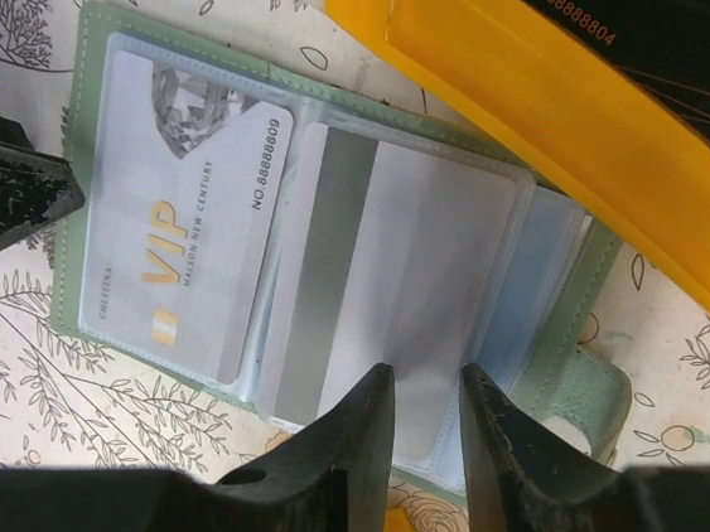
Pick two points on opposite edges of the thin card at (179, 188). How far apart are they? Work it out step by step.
Physical span ≈ 8.7 cm
Edge pixels: (143, 354), (204, 77)
Span in the image = sqrt((204 - 143)^2 + (354 - 77)^2) = 284 px
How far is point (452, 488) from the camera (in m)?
0.169
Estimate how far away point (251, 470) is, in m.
0.078
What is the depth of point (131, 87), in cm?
15.4
